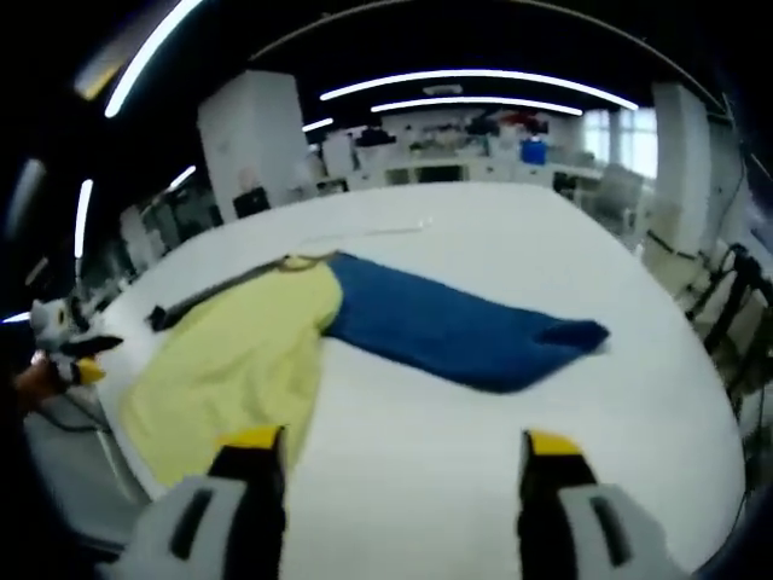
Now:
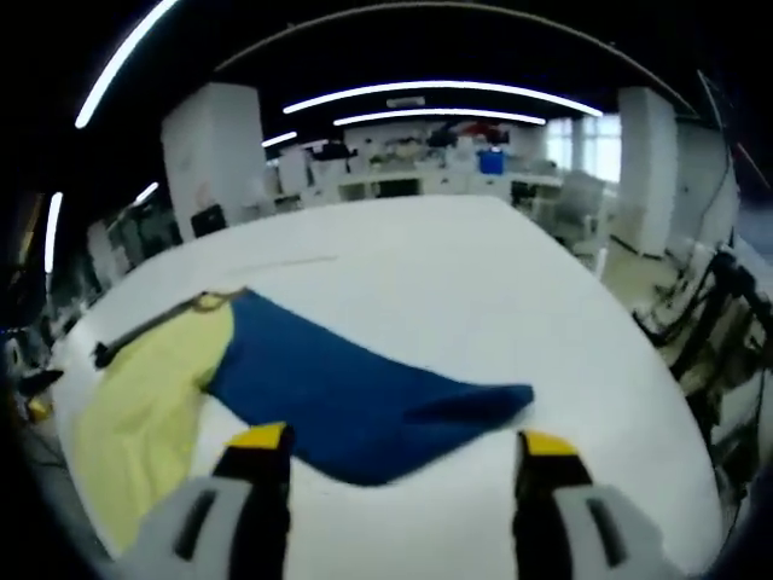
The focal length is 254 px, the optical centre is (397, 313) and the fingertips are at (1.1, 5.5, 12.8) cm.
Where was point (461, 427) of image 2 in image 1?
[569, 348]
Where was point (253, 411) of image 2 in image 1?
[384, 346]
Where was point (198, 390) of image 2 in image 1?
[318, 333]
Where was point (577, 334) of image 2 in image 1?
[630, 297]
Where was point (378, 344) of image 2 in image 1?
[484, 292]
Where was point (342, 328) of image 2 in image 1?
[449, 281]
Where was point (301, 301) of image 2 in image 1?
[401, 261]
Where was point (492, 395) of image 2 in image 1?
[585, 325]
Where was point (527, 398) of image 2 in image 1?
[606, 331]
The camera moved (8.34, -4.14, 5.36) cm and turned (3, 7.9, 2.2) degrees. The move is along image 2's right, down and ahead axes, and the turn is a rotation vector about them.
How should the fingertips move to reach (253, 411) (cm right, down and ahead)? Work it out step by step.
Same point in image 1: (384, 346)
Lens distortion: too large to triangulate
Depth ≈ 18.3 cm
Right of the camera ≈ -12.5 cm
Down from the camera ≈ 8.5 cm
From the fingertips = (right, down, depth) − fingertips = (-12.5, 8.5, 18.3) − (1.1, 5.5, 12.8) = (-13.6, 3.0, 5.5) cm
Between the fingers? no
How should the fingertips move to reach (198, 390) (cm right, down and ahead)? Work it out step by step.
Same point in image 1: (318, 333)
Lens distortion: too large to triangulate
Depth ≈ 19.4 cm
Right of the camera ≈ -20.6 cm
Down from the camera ≈ 8.0 cm
From the fingertips = (right, down, depth) − fingertips = (-20.6, 8.0, 19.4) − (1.1, 5.5, 12.8) = (-21.7, 2.5, 6.6) cm
Between the fingers? no
